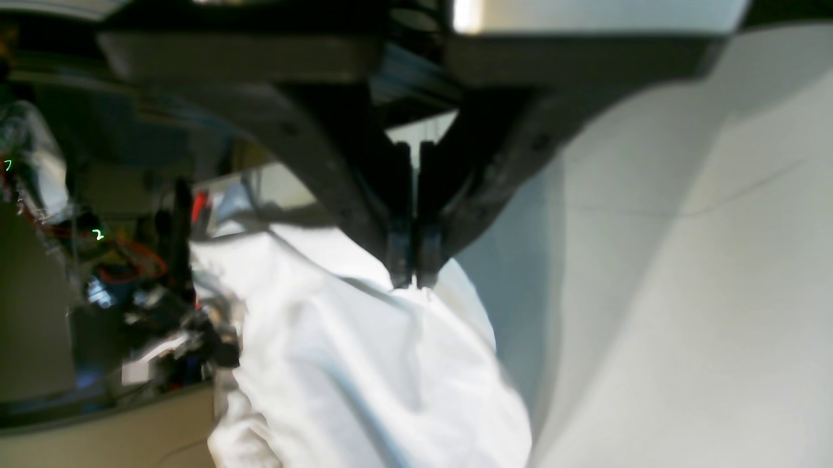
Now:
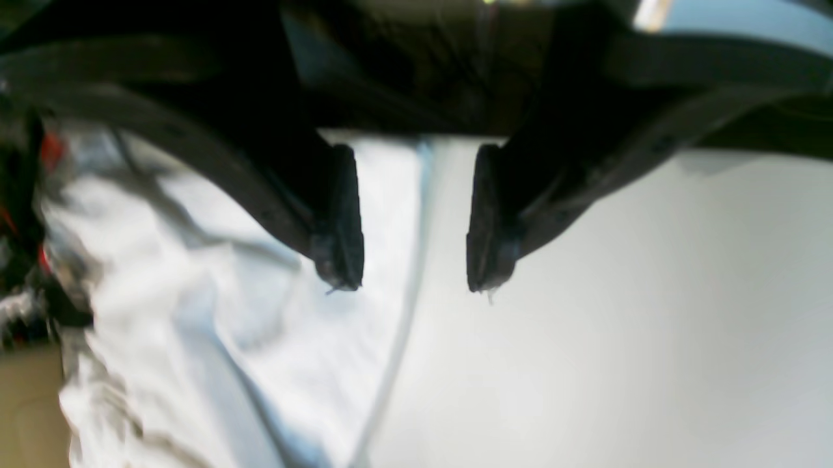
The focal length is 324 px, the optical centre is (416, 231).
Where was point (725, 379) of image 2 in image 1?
out of view
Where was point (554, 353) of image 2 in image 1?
[802, 338]
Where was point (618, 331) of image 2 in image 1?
out of view
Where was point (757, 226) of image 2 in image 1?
out of view
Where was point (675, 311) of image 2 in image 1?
out of view
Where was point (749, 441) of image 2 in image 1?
out of view
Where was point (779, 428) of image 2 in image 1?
out of view
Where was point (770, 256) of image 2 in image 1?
out of view
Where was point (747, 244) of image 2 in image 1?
out of view
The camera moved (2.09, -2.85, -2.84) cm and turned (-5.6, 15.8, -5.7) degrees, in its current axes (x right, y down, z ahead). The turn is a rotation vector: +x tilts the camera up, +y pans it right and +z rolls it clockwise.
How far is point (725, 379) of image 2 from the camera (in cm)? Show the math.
In image 1: out of view, so can't triangulate
Estimated depth ≈ 14.5 cm
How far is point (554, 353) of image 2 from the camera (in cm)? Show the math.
In image 1: (802, 338)
Lens distortion: too large to triangulate
Estimated depth ≈ 17.8 cm
